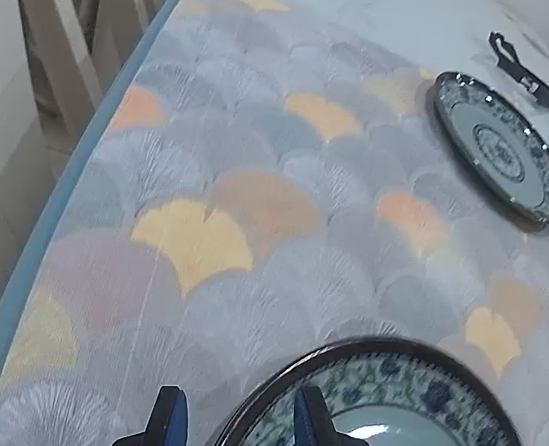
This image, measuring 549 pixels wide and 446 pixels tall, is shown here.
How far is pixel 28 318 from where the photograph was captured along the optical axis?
152 mm

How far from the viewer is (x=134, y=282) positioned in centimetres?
18.1

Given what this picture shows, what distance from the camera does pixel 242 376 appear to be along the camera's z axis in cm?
18.0

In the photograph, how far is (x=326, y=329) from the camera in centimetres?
20.9

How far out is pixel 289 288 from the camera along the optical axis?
0.213 m

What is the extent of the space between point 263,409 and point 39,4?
0.372 meters

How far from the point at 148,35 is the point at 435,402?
0.279m

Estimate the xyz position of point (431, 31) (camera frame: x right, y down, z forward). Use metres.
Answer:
(0.215, -0.266, 0.551)

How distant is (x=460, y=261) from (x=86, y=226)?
0.742 feet

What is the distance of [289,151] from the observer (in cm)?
26.6

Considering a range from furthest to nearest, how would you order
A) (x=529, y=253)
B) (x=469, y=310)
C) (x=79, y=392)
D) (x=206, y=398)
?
1. (x=529, y=253)
2. (x=469, y=310)
3. (x=206, y=398)
4. (x=79, y=392)

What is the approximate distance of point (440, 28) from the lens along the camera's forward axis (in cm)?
57.9

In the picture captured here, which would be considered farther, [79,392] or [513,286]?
[513,286]

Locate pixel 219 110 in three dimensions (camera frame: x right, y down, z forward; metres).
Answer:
(-0.031, -0.067, 0.260)

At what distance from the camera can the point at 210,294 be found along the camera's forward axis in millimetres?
194

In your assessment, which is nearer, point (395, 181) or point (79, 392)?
point (79, 392)

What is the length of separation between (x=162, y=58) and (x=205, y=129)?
65 mm

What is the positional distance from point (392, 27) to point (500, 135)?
18.5 centimetres

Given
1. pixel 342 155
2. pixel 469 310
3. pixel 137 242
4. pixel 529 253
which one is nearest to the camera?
pixel 137 242

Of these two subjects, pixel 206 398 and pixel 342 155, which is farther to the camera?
pixel 342 155

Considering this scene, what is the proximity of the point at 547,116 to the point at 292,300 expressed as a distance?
602 millimetres

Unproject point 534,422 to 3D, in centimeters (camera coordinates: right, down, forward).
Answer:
(17.1, 12.0, 23.4)

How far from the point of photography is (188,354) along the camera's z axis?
0.574 feet
